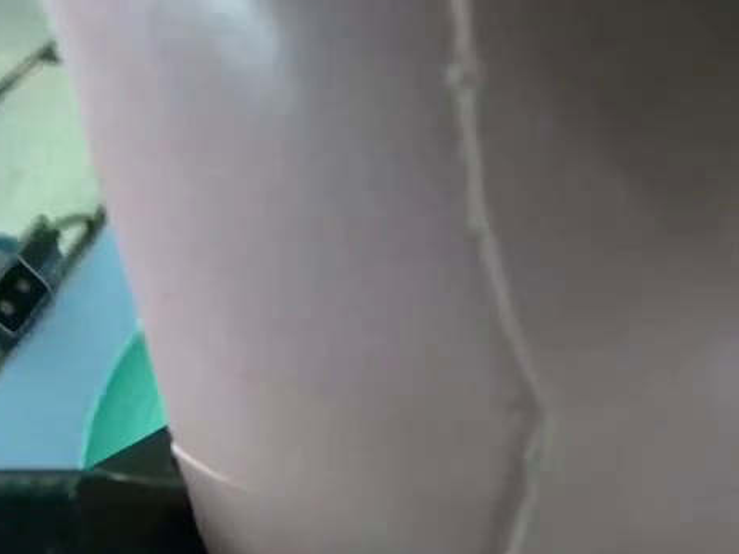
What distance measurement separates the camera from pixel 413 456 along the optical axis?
57 mm

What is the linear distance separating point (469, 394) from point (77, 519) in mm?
36

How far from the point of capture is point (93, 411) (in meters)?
0.29

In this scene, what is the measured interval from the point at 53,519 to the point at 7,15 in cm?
271.2

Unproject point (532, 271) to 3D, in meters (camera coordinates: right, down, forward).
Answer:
(0.016, -0.001, 0.051)

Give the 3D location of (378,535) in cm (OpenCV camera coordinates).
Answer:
(0.1, 3.0, 6.0)

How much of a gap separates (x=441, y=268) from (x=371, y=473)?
0.081 ft

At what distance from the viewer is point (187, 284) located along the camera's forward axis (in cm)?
5.8

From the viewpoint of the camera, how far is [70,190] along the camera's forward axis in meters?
1.45

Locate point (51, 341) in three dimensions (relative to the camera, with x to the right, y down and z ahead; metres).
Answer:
(-0.218, 0.044, 0.349)

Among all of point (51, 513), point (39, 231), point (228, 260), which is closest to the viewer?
point (51, 513)

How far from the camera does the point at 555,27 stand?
0.05m

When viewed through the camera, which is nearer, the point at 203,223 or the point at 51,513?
the point at 51,513

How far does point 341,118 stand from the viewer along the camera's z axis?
0.05 metres

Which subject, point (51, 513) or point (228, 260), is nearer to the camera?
point (51, 513)

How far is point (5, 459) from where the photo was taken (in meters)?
0.30

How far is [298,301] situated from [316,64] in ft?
0.08

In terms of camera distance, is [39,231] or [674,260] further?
[39,231]

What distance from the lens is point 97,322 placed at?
0.36 metres

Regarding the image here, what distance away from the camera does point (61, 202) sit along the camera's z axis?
1424mm

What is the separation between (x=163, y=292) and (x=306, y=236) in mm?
21

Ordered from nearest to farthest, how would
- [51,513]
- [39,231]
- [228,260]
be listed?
[51,513] → [228,260] → [39,231]
